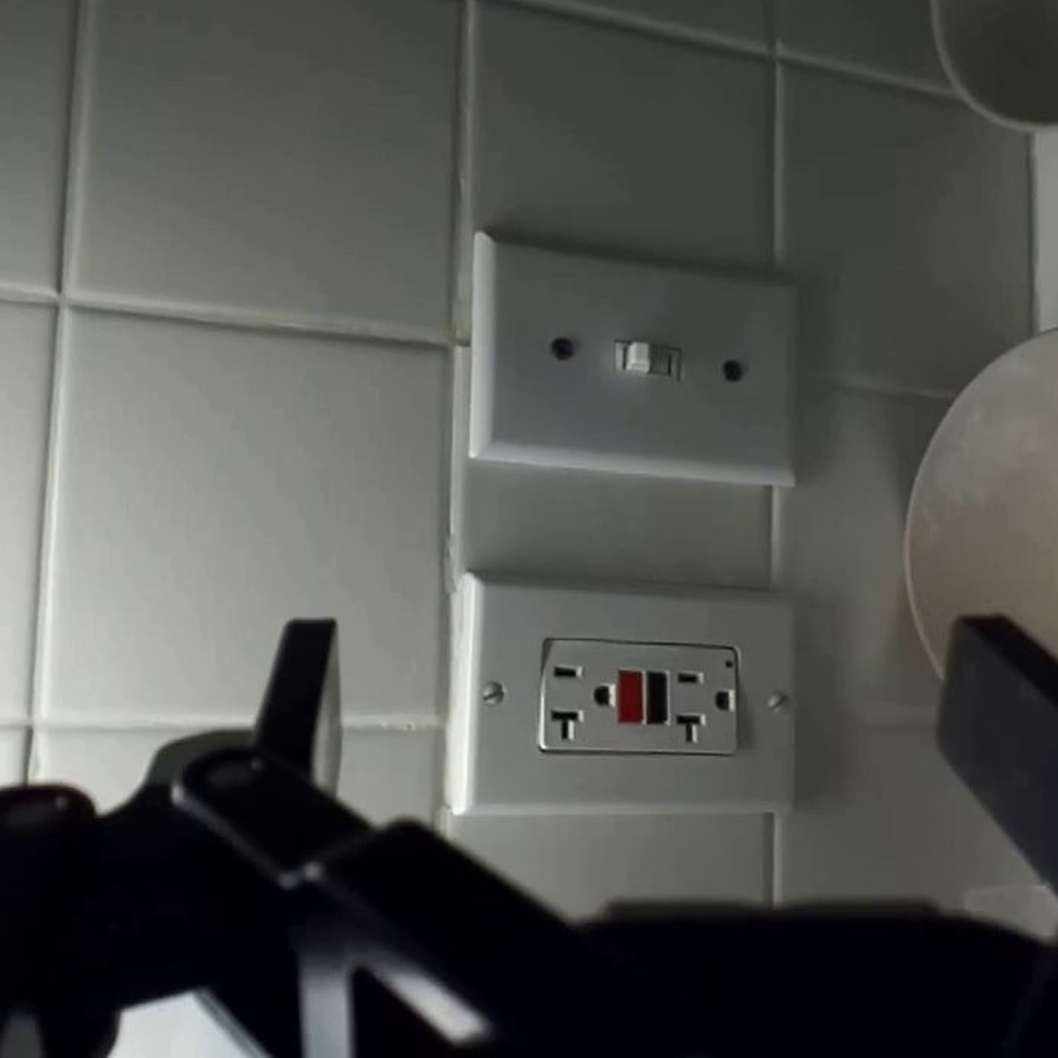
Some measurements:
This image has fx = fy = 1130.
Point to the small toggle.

(648, 358)

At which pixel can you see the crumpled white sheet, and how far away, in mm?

The camera can't see the crumpled white sheet from here.

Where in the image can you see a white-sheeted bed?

I don't see any white-sheeted bed in this image.

